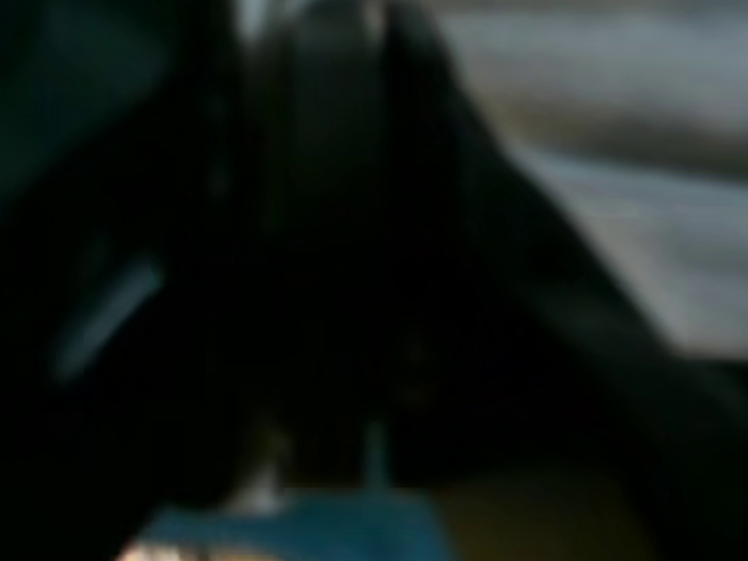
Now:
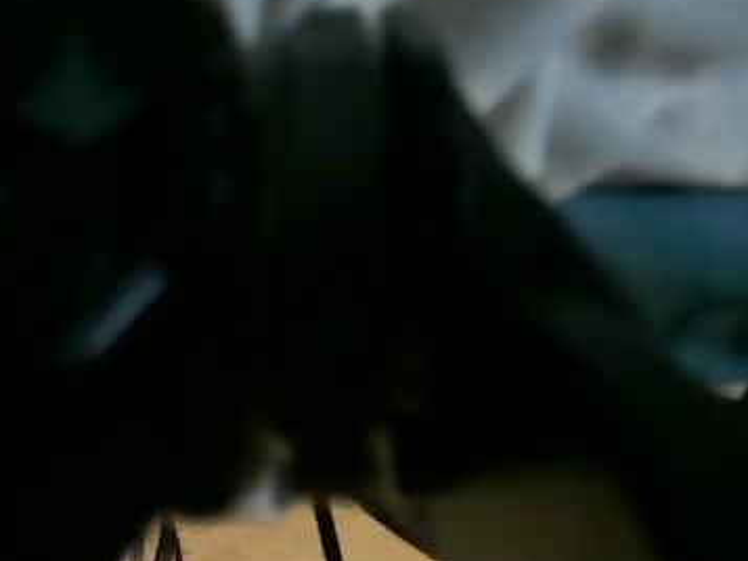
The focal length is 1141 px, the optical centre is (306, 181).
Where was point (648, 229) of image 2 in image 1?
hidden
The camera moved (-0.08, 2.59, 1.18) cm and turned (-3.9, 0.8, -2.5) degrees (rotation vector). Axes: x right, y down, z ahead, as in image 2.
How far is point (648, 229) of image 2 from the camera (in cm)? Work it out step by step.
Match in image 1: hidden, so can't triangulate
Estimated depth ≈ 19.3 cm
